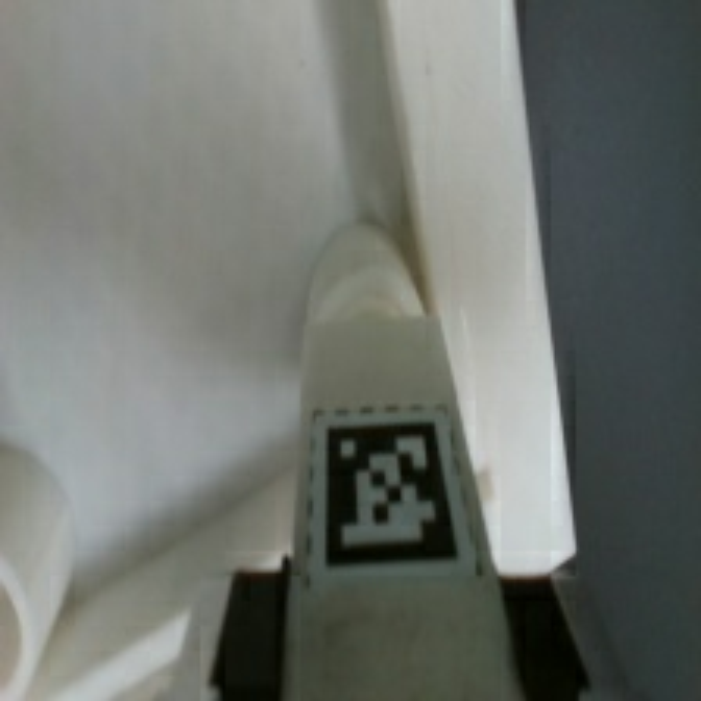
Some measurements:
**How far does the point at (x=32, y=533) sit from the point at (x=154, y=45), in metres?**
Approximately 0.086 m

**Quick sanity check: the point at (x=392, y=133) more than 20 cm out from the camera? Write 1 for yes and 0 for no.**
0

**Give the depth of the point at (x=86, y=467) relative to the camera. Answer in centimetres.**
Approximately 15.4 cm

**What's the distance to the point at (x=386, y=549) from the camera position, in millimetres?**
Approximately 76 mm

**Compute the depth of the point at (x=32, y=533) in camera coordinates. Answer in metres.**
Approximately 0.142 m

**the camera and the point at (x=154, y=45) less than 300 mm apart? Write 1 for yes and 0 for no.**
1

